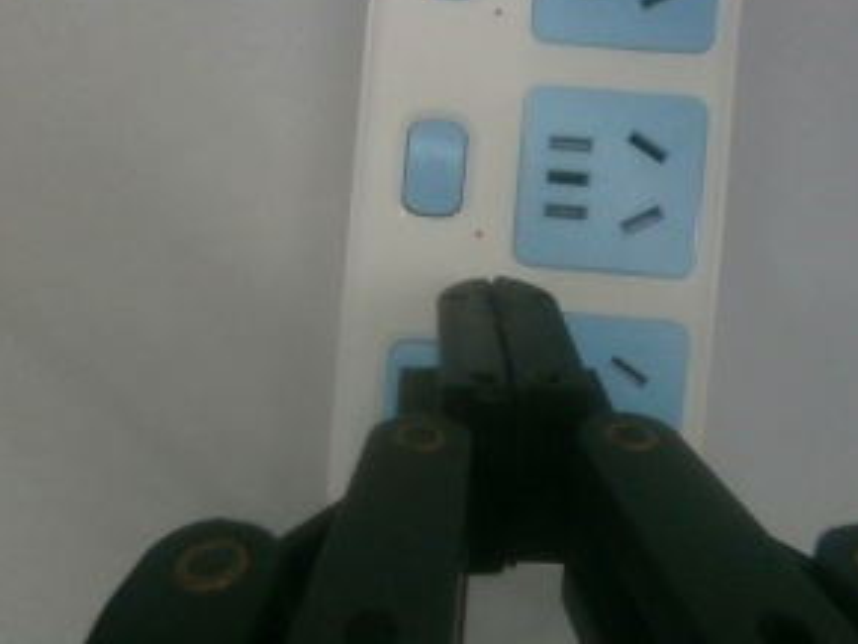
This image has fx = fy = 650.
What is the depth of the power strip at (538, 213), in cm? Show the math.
Actual size ≈ 6.9 cm
Edges: (354, 198), (721, 228)
Apparent size = sqrt((721 - 354)^2 + (228 - 198)^2) = 368 px
Distance = focal length * actual size / apparent size = 650 * 6.9 / 368 = 12.2 cm
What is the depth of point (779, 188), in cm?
14.9
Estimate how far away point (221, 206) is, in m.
0.155
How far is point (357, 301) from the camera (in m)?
0.125
